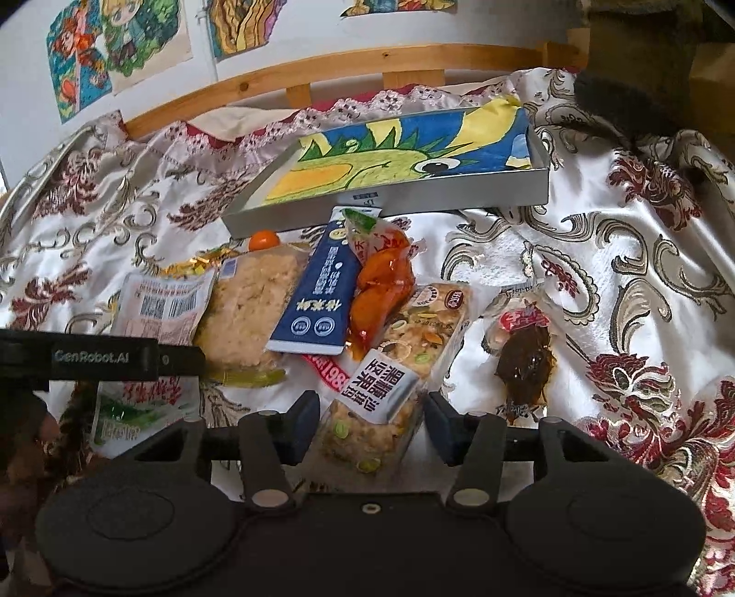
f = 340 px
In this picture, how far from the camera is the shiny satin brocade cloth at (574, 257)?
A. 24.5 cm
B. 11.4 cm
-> A
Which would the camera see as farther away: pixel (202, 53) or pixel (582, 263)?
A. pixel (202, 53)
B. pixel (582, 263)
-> A
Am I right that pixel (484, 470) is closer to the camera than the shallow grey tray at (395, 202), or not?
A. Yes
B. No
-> A
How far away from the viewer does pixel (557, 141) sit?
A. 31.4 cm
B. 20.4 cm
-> A
